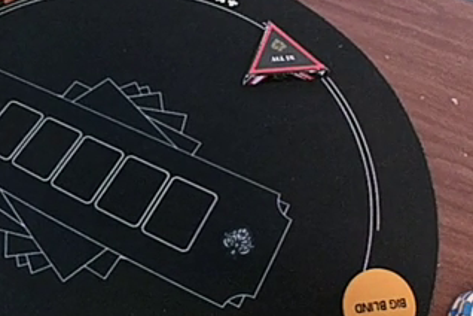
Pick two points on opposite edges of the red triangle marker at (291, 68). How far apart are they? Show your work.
Physical span ~ 4.8 cm
Edge pixels: (256, 53), (312, 77)
Span in pixels = sqrt((312 - 256)**2 + (77 - 53)**2) = 61 px
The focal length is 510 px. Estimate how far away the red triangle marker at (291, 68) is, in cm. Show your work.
Depth = focal length * physical span / span in pixels = 510 * 4.8 / 61 = 40.1 cm
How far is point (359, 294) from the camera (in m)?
0.287
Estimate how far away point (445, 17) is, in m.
0.428
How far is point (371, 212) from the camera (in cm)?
32.0
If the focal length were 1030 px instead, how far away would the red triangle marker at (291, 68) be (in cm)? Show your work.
Depth = focal length * physical span / span in pixels = 1030 * 4.8 / 61 = 81.0 cm
